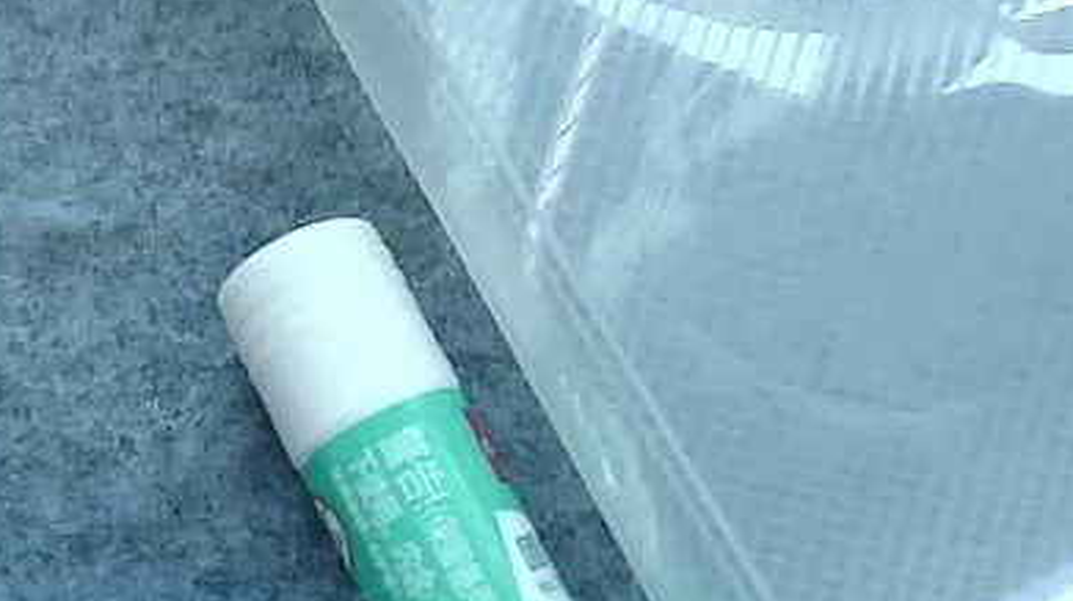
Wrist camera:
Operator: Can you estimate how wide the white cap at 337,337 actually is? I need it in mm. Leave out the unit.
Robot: 20
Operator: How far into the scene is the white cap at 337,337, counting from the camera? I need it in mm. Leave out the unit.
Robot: 133
